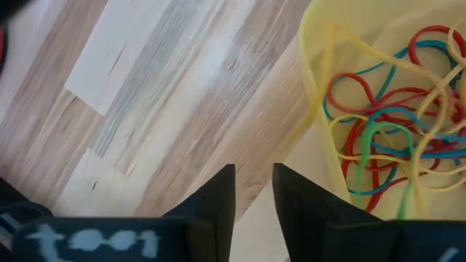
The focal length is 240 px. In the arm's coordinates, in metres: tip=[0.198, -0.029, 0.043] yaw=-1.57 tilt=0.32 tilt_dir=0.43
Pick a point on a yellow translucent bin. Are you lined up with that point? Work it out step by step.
Yellow translucent bin: pixel (384, 22)
Where the gripper would land: (260, 155)
Offset right in the image ≈ 0.077 m
Offset up in the image ≈ 0.086 m
Image right, in the arm's axes = (cos(yaw), sin(yaw)) = (cos(-1.57), sin(-1.57)) = (0.001, -1.000)
Image up, in the arm's axes = (-sin(yaw), cos(yaw)) = (1.000, 0.001)
Move = offset right × image right + offset up × image up = 0.077 × (0.001, -1.000) + 0.086 × (1.000, 0.001) = (0.086, -0.077) m
Target = tip + move = (0.198, -0.029) + (0.086, -0.077) = (0.284, -0.106) m
Distance to move = √(0.086² + (-0.077)²) = 0.115 m
Lined up (within 0.02 m)? 0.115 ≥ 0.02, so no
